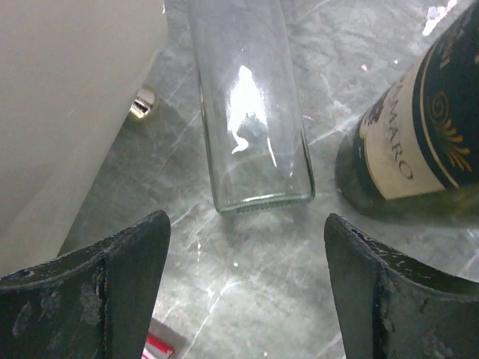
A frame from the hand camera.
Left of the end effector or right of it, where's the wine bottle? Right
